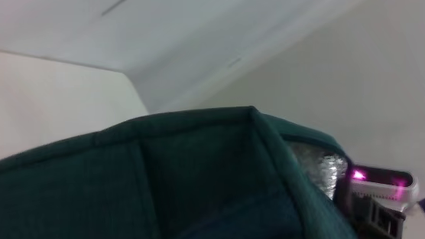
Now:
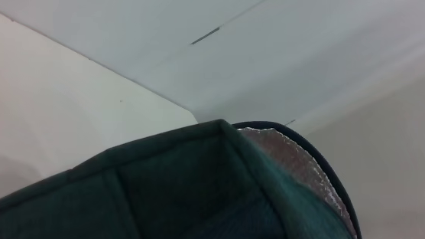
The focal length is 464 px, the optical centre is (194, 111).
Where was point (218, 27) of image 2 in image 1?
out of view
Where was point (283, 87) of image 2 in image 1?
[217, 34]
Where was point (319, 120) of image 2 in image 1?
[265, 55]
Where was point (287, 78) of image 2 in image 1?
[218, 26]
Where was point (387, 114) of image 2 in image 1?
[331, 41]
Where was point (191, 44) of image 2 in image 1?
[99, 14]
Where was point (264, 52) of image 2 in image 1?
[185, 8]
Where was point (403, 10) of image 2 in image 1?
out of view
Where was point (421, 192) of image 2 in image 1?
[366, 114]
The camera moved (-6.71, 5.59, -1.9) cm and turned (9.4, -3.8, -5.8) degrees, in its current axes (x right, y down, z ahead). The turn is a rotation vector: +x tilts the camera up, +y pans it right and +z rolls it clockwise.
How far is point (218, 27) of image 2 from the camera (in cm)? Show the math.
Same point in image 1: out of view, so can't triangulate
Depth by eye: about 60.6 cm
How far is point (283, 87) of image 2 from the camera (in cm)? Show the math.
Same point in image 1: (217, 34)
Lens distortion: small
Without the rotation = (217, 34) rotated by (-9.4, 3.8, 5.8) degrees = (251, 115)
Shift in x = 251 - 283 = -32 px
Pixels from centre = 251 - 194 = 57 px
Depth = (focal length * move right - pixels from centre * move ahead) / shift = (464 * (-6.71) - 57 * (-1.9)) / (-32) = (-3113.44 - (-108.3)) / (-32) = -3005.14 / (-32) = 93.9 cm
